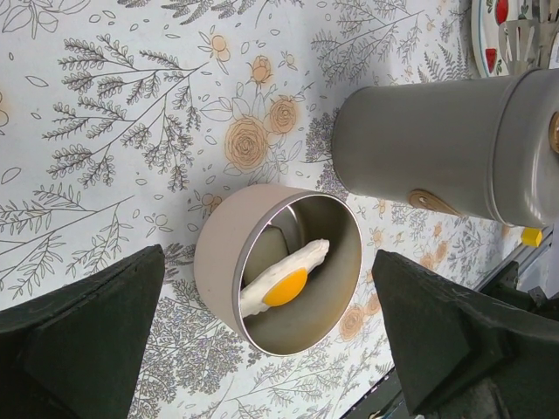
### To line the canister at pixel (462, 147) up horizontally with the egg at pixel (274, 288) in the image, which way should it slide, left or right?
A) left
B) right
A

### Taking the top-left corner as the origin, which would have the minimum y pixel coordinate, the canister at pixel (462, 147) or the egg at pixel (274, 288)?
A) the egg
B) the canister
B

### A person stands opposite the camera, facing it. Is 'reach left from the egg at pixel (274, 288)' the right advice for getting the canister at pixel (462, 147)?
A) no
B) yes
B

